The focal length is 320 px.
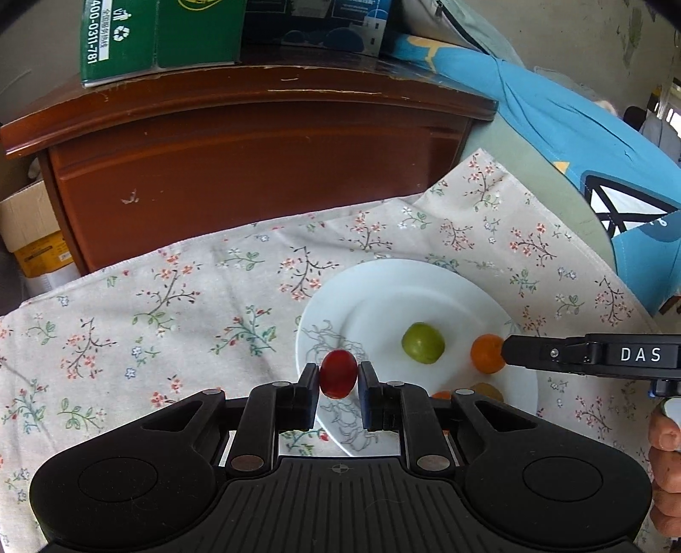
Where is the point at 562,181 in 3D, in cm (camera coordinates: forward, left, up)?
(27.0, -24.1, 12.4)

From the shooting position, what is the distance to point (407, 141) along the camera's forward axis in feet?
1.013

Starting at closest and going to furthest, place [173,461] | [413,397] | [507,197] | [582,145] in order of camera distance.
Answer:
1. [173,461]
2. [413,397]
3. [582,145]
4. [507,197]

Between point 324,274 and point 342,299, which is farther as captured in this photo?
point 324,274

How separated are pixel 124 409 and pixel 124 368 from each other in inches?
1.29

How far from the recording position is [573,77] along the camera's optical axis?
29.90 inches

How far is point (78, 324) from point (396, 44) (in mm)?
576

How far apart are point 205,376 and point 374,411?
0.468 feet

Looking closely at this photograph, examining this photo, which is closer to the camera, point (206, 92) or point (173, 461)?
point (173, 461)

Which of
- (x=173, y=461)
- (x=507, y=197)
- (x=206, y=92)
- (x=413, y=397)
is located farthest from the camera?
(x=507, y=197)

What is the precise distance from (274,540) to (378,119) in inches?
12.31

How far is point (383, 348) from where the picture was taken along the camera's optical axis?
24.0cm

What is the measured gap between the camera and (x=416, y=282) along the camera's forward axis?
0.288 metres

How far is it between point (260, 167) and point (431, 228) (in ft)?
0.669

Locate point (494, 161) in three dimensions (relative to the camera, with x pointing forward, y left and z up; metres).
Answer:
(0.316, -0.178, 0.154)

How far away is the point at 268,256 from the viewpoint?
10.74 inches

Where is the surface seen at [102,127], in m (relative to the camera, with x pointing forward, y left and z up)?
(0.144, 0.158, 0.110)

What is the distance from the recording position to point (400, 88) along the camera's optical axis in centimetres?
23.6

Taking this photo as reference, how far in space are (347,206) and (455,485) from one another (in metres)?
0.318

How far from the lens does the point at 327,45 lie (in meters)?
0.362

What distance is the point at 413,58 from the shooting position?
15.02 inches

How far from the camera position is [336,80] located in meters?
0.206
